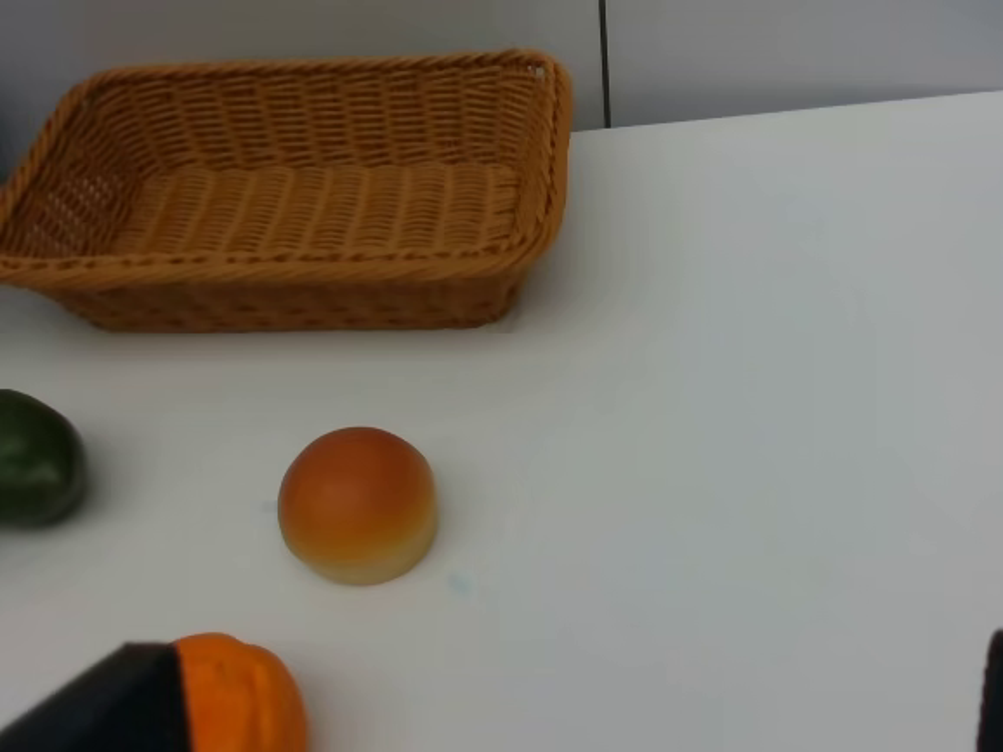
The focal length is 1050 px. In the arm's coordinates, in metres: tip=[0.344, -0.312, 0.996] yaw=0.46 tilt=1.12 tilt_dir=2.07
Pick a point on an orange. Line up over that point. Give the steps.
Orange: at (235, 728)
Going straight down, the gripper lands: below the image
Offset right in the image ≈ -0.114 m
Offset up in the image ≈ 0.098 m
Image right, in the arm's axes = (cos(yaw), sin(yaw)) = (cos(0.46), sin(0.46)) = (0.896, 0.444)
Image up, in the arm's axes = (-sin(yaw), cos(yaw)) = (-0.444, 0.896)
Move = offset right × image right + offset up × image up = -0.114 × (0.896, 0.444) + 0.098 × (-0.444, 0.896) = (-0.146, 0.037) m
Target = tip + move = (0.344, -0.312) + (-0.146, 0.037) = (0.198, -0.275) m
Length of the move = √((-0.146)² + 0.037²) = 0.151 m
Lined up already (within 0.02 m)? 0.151 ≥ 0.02, so no
